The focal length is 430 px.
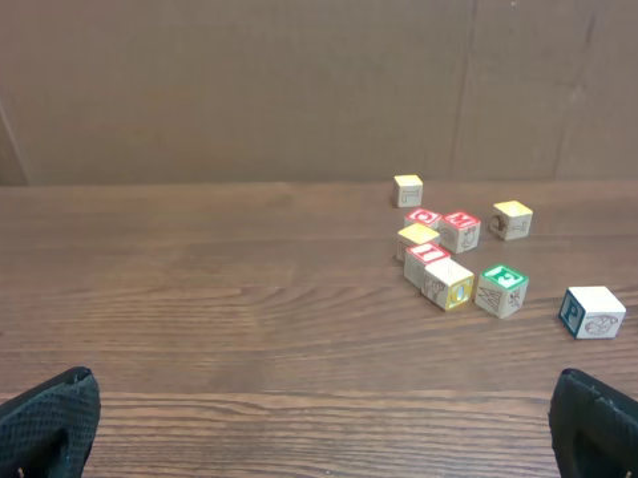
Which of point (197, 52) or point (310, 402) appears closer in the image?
point (310, 402)

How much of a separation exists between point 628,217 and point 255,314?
44.6 cm

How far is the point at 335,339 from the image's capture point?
34.2cm

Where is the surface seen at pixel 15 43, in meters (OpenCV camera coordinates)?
(-0.402, -0.260, 0.566)

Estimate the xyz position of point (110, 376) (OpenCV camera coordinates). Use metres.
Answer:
(-0.153, 0.101, 0.315)

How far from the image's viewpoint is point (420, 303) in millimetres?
377

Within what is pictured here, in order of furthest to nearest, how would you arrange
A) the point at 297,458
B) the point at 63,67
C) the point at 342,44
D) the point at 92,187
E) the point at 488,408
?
the point at 92,187
the point at 63,67
the point at 342,44
the point at 488,408
the point at 297,458

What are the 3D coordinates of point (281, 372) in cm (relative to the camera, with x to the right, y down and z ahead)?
(-2.8, 9.7, 31.4)

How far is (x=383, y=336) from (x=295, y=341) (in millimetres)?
70

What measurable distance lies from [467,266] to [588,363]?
0.137 metres

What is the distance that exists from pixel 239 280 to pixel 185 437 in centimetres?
16.8

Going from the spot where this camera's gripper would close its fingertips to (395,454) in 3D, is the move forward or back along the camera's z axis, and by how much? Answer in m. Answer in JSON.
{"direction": "forward", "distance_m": 0.162}

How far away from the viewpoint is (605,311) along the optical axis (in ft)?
1.051

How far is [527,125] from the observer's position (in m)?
0.575

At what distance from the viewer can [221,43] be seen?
0.547 m

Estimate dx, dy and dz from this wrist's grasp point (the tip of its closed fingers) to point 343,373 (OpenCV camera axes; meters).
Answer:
(0.019, 0.064, 0.217)

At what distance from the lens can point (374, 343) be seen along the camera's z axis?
33.8cm

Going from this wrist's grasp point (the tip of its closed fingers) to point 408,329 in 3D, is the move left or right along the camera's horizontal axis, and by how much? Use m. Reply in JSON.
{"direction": "right", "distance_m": 0.073}

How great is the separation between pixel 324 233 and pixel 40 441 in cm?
42.4

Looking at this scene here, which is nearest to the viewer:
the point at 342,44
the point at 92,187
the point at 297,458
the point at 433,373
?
the point at 297,458

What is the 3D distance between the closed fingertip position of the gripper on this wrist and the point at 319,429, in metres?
0.198

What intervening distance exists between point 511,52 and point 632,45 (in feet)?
0.474

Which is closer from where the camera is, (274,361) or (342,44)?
(274,361)

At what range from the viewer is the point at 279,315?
0.370 m

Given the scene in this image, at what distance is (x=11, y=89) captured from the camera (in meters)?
0.601

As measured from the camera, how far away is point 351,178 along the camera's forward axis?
629mm

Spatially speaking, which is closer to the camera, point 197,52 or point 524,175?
point 197,52
